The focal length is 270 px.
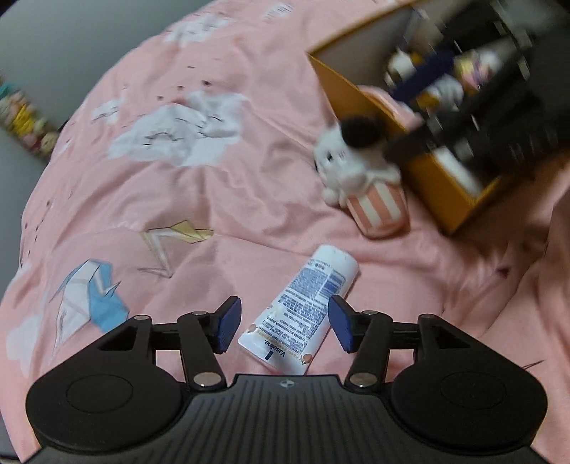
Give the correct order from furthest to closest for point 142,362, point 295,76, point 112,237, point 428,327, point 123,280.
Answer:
point 295,76 > point 112,237 > point 123,280 > point 428,327 > point 142,362

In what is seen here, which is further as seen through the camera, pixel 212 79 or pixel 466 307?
pixel 212 79

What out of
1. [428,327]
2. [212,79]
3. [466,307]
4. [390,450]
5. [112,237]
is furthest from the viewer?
[212,79]

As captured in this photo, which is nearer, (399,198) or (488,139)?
(488,139)

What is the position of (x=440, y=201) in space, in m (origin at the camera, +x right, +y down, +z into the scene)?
(0.128, -0.031, 0.193)

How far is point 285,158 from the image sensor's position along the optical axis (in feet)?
0.944

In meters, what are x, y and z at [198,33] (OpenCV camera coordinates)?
(-0.262, -0.615, 0.586)

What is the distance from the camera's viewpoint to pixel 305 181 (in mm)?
272

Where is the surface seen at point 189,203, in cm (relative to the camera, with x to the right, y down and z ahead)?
(-11.2, -4.2, 29.3)

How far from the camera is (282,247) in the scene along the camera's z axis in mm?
267

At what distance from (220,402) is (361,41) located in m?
0.328

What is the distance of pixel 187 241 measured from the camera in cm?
27.6

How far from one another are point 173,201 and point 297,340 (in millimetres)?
205

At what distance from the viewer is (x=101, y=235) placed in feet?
0.811

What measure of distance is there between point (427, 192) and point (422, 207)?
0.036 m

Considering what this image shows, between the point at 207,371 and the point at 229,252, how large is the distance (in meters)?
0.207

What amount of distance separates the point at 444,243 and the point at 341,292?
0.111m

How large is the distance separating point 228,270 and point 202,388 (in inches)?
7.90

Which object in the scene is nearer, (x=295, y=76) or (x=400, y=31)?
(x=400, y=31)

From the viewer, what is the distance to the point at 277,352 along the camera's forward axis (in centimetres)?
19.5

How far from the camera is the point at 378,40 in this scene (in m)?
0.232

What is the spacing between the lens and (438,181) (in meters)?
0.172

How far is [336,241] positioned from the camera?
253mm
